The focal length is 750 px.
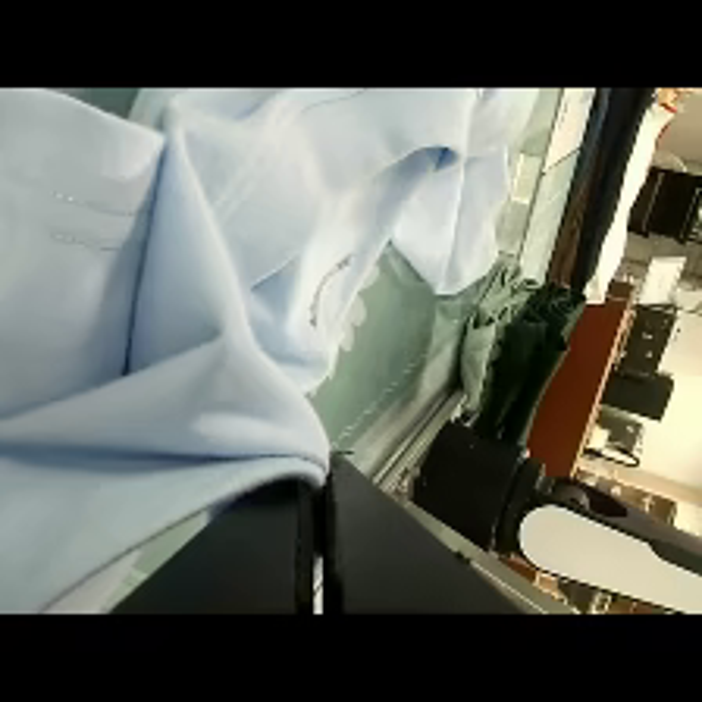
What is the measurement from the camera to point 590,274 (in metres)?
1.057

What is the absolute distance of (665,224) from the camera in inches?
156.06

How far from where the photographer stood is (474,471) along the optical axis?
0.596 m

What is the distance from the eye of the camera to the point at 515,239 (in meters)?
0.752

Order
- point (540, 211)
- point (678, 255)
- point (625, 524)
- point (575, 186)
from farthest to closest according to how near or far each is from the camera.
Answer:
point (678, 255) > point (575, 186) > point (540, 211) > point (625, 524)

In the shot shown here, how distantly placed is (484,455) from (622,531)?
0.381 ft

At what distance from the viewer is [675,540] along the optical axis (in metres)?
0.524

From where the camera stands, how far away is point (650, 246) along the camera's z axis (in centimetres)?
404.7

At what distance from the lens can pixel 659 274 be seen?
13.330 ft

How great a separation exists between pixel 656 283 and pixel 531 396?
12.480ft

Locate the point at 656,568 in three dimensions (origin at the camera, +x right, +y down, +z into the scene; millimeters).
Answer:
(229, 143, 524)

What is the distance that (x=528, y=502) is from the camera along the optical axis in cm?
58.4

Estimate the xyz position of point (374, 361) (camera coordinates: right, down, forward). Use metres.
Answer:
(0.029, -0.001, 0.459)

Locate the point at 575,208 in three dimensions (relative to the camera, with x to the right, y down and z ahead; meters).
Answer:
(0.331, -0.207, 1.004)

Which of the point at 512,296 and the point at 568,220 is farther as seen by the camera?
the point at 568,220

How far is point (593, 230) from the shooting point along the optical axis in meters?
1.014

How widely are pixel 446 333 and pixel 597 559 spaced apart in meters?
0.204

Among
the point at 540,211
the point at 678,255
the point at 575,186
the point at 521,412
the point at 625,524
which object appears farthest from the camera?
the point at 678,255

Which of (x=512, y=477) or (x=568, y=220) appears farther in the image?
(x=568, y=220)

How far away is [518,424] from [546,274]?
16.22 inches

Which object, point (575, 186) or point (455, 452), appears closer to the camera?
point (455, 452)

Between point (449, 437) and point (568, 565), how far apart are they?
0.134 m

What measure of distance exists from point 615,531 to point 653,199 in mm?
3848
